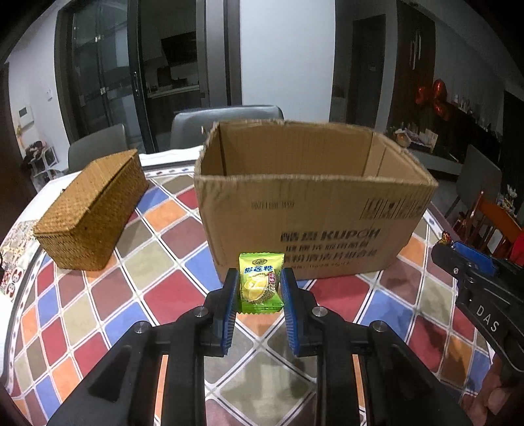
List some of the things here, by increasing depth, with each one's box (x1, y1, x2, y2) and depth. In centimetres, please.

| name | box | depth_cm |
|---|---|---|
| cardboard box | [194, 121, 438, 280] | 14.7 |
| gray chair | [170, 106, 284, 149] | 56.3 |

